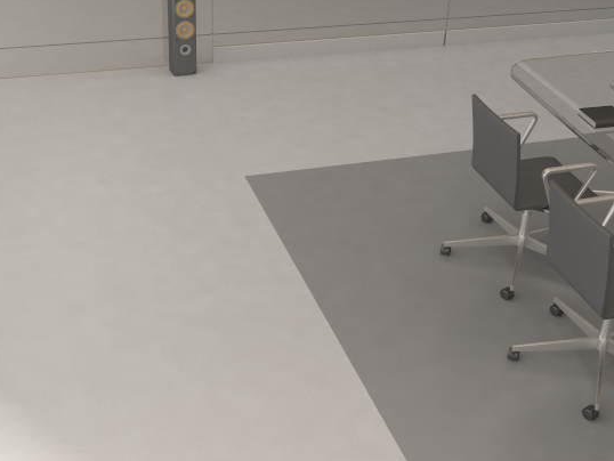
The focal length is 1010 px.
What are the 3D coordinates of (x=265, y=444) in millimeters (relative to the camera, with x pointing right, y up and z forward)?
(-151, -784, 3742)

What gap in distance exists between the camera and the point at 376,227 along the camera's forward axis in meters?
5.07

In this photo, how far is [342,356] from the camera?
4.19 m

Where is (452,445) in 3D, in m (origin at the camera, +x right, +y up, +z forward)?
(0.54, -0.80, 3.76)

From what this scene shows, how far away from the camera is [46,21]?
6.30 metres

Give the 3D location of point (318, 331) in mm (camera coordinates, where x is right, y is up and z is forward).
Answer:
(53, -430, 4330)

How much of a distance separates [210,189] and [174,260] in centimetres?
69

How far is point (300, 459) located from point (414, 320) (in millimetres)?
987

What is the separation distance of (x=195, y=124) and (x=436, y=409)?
2.69 m

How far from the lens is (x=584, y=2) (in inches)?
294

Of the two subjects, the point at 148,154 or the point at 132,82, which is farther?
the point at 132,82

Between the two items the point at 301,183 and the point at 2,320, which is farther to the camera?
the point at 301,183

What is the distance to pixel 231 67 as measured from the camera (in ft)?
22.1

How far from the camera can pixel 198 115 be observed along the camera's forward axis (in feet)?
20.0

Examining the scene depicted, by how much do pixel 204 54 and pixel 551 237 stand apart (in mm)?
3423

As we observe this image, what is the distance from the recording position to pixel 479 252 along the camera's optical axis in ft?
16.1

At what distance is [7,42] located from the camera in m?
6.30

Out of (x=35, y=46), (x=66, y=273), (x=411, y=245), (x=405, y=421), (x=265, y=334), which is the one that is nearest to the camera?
(x=405, y=421)

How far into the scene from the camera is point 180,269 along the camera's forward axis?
4.68 metres

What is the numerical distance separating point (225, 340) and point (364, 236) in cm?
105

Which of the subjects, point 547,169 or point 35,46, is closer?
point 547,169

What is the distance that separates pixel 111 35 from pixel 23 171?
1441mm

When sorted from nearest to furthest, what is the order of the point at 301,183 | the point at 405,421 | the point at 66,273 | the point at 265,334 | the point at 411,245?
the point at 405,421 < the point at 265,334 < the point at 66,273 < the point at 411,245 < the point at 301,183
